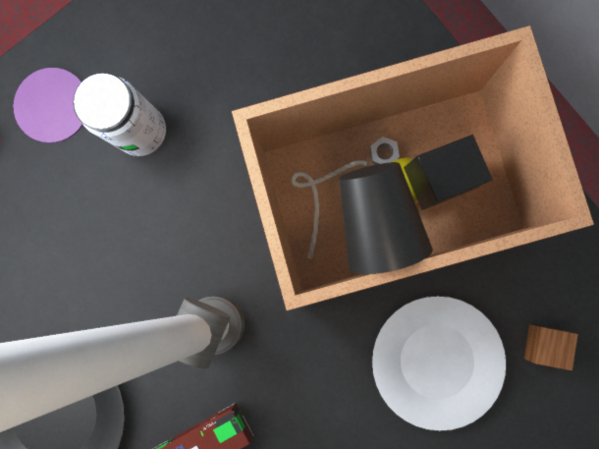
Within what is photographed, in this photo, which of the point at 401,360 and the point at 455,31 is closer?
the point at 401,360

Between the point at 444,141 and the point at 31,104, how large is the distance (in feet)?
1.702

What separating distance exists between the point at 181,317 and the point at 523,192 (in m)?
0.412

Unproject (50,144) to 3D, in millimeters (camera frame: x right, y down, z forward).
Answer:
(-314, -100, 793)

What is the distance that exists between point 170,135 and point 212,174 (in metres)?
0.074

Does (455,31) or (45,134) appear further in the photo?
(455,31)

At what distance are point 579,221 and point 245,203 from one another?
1.248 ft

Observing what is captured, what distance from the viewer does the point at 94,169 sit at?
31.03 inches

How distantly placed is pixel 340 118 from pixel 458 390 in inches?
13.75

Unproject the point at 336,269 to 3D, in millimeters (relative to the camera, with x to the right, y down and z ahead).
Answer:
(45, 55, 761)

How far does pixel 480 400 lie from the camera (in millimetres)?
732

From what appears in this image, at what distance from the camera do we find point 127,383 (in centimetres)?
76.5

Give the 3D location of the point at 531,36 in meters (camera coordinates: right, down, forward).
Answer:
(0.224, -0.181, 0.603)

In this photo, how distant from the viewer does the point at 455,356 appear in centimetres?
74.5

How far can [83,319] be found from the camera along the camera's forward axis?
774mm

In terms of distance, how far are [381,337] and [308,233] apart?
152 millimetres

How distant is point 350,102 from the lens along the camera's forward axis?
656 mm

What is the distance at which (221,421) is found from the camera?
71.8 cm

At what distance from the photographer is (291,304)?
23.39 inches

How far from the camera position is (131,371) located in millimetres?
413
